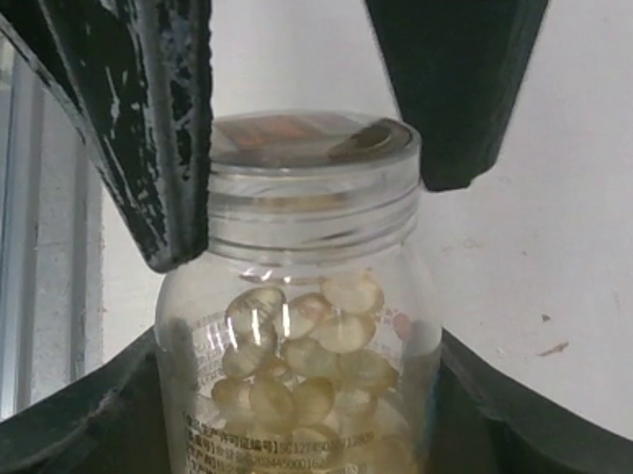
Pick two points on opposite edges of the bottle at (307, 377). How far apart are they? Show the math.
True span ≈ 4.7 cm
Endpoints: (161, 377), (434, 377)
Span in the image = 434 - 161 = 273 px
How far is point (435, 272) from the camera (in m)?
0.333
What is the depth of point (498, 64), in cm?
11.5
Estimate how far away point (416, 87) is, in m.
0.128
